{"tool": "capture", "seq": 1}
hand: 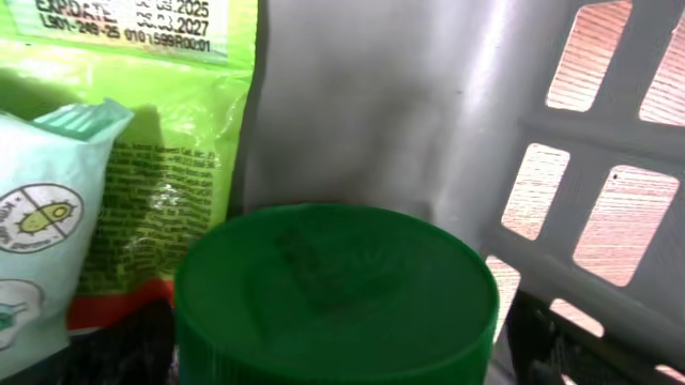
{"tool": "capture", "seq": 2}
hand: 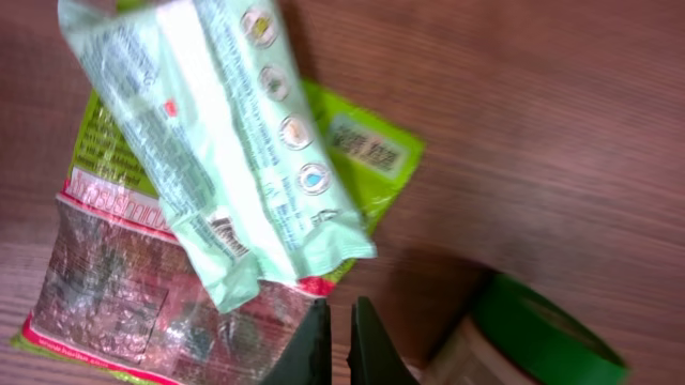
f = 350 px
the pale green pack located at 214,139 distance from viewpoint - 134 mm
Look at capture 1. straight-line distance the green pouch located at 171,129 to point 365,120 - 51 mm
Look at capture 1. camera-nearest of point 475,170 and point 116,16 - point 116,16
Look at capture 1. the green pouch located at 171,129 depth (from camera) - 82 mm
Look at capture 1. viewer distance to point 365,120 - 101 mm
